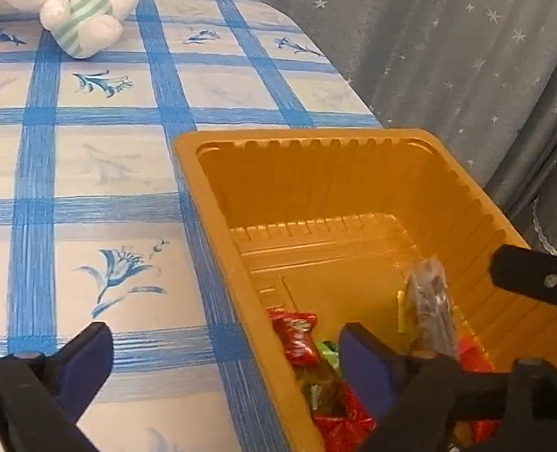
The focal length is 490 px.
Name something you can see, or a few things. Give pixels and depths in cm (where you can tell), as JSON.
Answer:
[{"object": "orange plastic tray", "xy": [452, 191], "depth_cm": 35.0}, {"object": "dark clear-wrapped snack pack", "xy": [432, 303]}]

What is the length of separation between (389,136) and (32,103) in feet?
0.961

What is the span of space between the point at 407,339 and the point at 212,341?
0.122 m

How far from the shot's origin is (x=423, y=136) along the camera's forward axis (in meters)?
0.373

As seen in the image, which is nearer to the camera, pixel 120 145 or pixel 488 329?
pixel 488 329

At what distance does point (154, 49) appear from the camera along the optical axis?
48.8 cm

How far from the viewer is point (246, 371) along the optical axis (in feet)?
0.863

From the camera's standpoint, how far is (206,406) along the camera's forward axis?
241 mm

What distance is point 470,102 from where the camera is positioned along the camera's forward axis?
1.034 m

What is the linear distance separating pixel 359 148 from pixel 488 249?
0.386 feet

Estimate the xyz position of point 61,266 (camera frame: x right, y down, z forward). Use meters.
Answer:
(-0.129, 0.025, 0.273)

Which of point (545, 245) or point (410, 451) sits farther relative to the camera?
point (545, 245)

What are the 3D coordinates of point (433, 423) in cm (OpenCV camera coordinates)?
(2.7, 3.3, 7.6)

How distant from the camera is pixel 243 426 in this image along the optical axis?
0.783 ft

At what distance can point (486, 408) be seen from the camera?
89mm

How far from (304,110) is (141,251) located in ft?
0.783

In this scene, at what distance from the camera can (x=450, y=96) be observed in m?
1.042

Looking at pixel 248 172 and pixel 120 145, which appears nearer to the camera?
pixel 248 172
